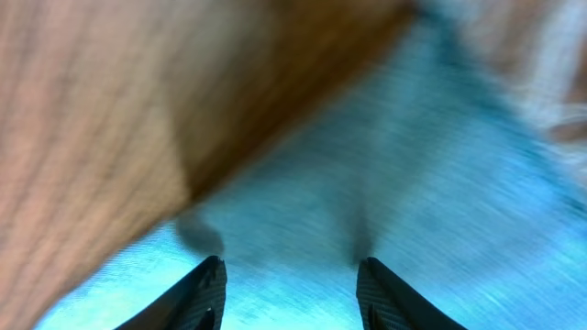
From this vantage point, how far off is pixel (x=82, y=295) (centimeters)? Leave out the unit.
13.0
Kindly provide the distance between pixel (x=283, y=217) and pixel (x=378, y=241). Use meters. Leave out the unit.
0.032
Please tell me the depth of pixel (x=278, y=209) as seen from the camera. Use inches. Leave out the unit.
3.7
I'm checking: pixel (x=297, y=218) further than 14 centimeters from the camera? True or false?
false
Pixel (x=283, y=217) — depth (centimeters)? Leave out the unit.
9.6
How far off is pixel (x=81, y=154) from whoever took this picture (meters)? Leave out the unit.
0.089
